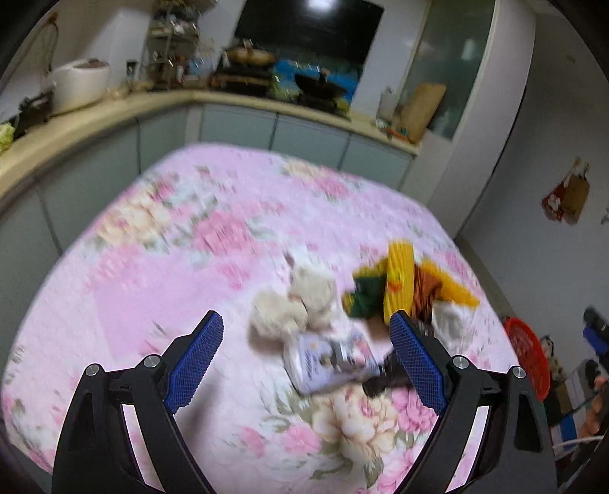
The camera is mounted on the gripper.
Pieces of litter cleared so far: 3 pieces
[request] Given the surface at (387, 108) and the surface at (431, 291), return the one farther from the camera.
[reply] the surface at (387, 108)
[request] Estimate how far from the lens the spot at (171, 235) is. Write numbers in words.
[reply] twenty-five centimetres
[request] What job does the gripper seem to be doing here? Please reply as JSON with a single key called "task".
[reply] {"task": "picking up assorted litter from the table"}
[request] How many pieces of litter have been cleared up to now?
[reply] So far, 3 pieces have been cleared.
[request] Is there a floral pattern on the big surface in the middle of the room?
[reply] Yes, it is covered in a floral pattern.
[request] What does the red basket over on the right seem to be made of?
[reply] It seems to be made of plastic.
